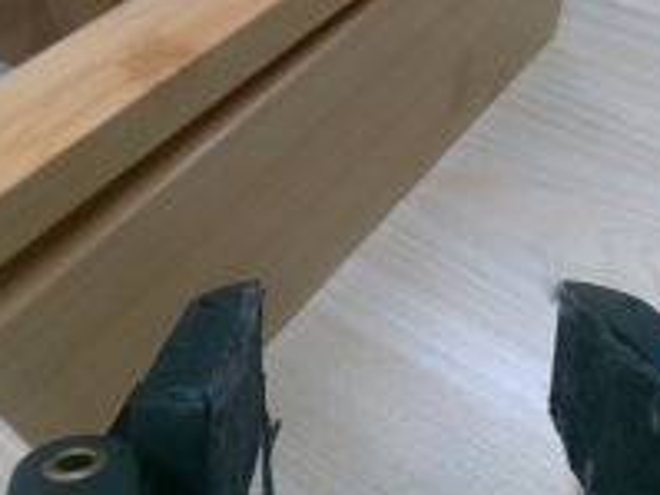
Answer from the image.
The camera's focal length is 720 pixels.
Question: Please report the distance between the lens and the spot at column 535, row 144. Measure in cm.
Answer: Approximately 24.0 centimeters.

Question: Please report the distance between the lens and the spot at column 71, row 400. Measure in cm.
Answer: Approximately 14.0 centimeters.

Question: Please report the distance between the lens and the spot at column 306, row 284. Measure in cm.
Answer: Approximately 20.1 centimeters.

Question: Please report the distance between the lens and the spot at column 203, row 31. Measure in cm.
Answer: Approximately 13.0 centimeters.

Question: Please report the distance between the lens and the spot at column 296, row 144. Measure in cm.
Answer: Approximately 16.6 centimeters.

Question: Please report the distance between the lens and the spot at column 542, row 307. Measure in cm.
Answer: Approximately 19.9 centimeters.

